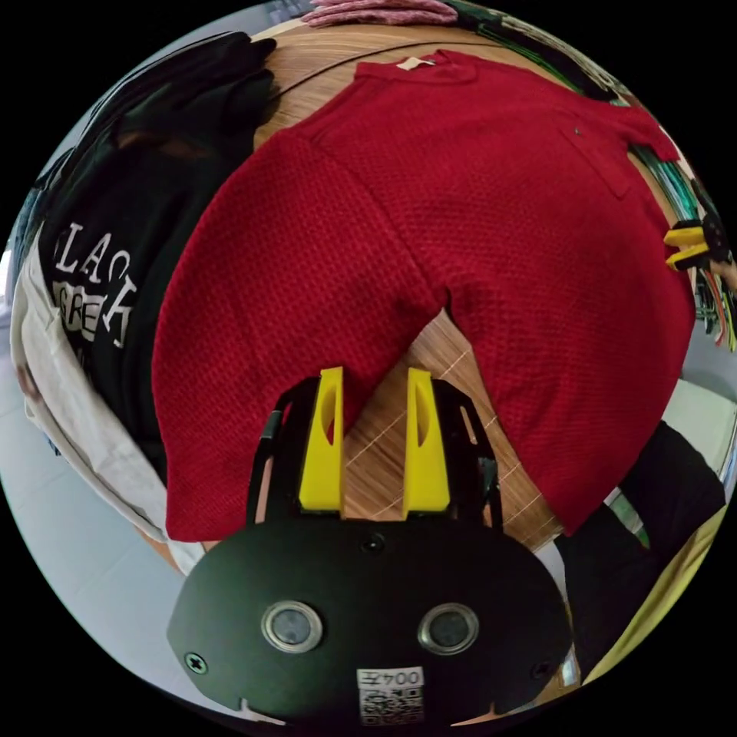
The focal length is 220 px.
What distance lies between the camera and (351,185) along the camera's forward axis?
0.132 meters

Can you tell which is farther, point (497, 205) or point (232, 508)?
point (232, 508)

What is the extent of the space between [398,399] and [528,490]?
183mm

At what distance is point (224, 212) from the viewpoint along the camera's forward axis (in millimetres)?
114

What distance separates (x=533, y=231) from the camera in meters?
0.128

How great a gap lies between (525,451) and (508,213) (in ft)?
0.688

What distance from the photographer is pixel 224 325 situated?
0.142 metres

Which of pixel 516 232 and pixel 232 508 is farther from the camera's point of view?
pixel 232 508

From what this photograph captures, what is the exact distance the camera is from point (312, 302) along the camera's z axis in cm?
14.7

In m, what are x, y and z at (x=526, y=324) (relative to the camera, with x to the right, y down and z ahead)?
(0.125, -0.042, 0.145)

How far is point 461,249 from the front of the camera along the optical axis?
138 millimetres

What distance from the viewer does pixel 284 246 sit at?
141mm

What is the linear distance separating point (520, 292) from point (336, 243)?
14.8 centimetres

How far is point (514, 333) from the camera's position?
147mm

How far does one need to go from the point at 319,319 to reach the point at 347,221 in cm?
7.9

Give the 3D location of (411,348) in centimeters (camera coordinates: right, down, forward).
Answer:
(3.2, -2.2, 17.0)

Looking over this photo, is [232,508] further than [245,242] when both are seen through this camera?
Yes

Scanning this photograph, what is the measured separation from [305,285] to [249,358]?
0.224ft

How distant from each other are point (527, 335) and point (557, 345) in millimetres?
35

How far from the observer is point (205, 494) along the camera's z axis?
0.596 ft

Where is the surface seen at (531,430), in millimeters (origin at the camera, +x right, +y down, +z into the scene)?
(143, 48, 158)
